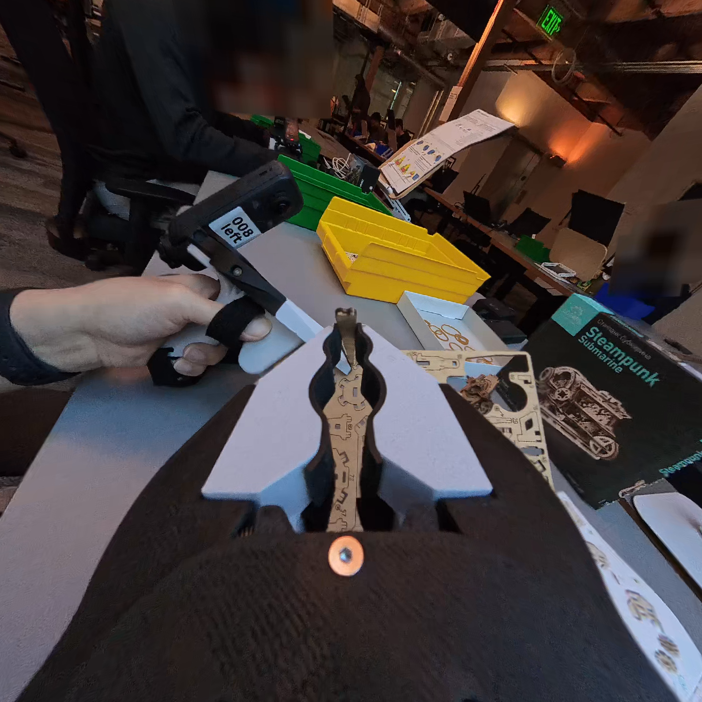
how far away is the yellow bin @ (399, 262) from the camera in this shot
[1] 0.487 metres
[2] 0.998 metres
1
What's the depth to the black kit box @ (607, 399)?
[1] 2.363 metres
[2] 0.642 metres
[3] 0.335 metres
[4] 1.232 metres
3
how far is the black kit box @ (607, 399) from the yellow bin @ (399, 262) in real life
[1] 0.215 metres
[2] 0.330 metres
2
How much distance separates the camera from the point at (687, 684)?
[1] 0.227 metres
[2] 0.152 metres
1
